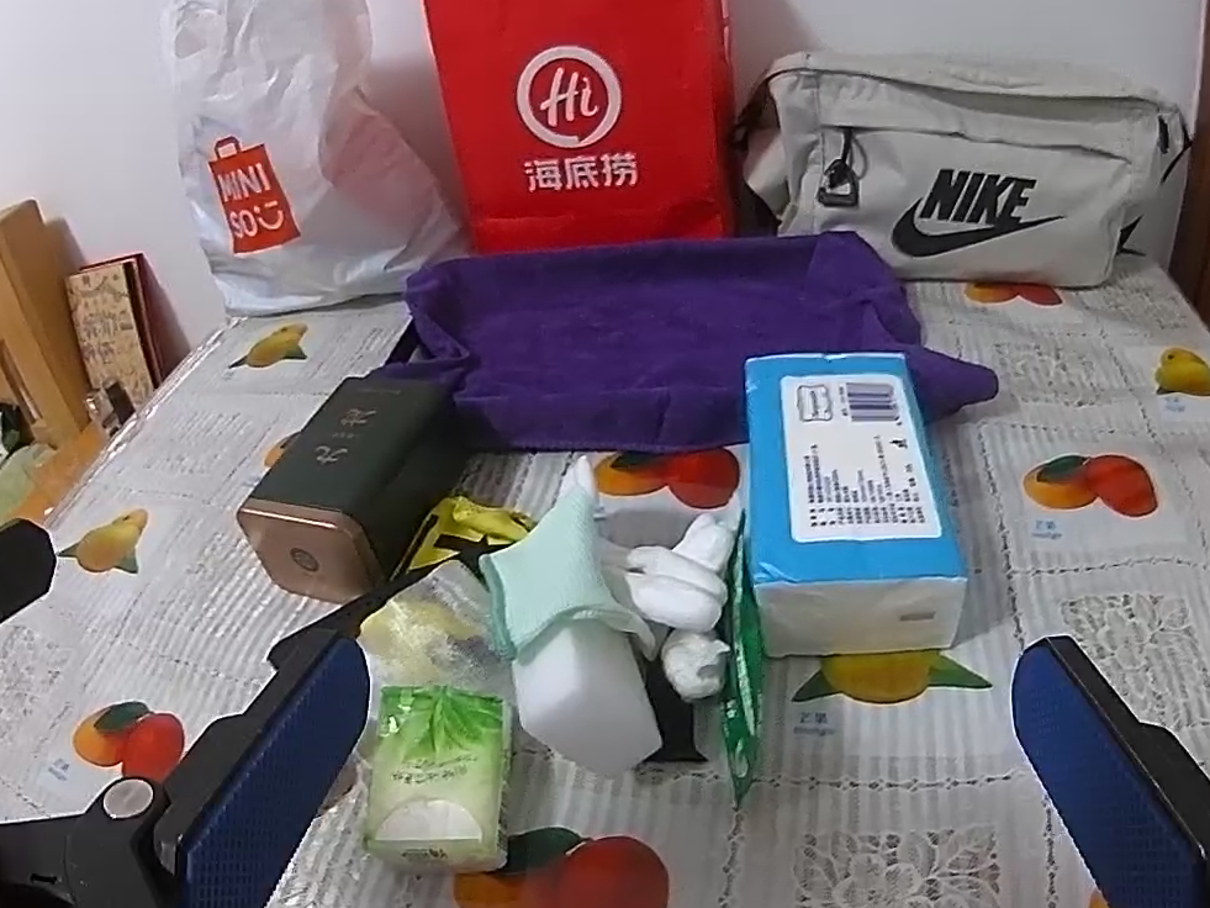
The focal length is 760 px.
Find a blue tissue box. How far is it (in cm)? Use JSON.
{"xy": [857, 563], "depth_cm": 29.9}
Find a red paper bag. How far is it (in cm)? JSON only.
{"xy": [584, 67], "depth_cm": 54.2}
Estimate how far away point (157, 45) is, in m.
0.643
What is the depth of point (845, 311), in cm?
51.3
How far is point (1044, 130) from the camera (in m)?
0.532
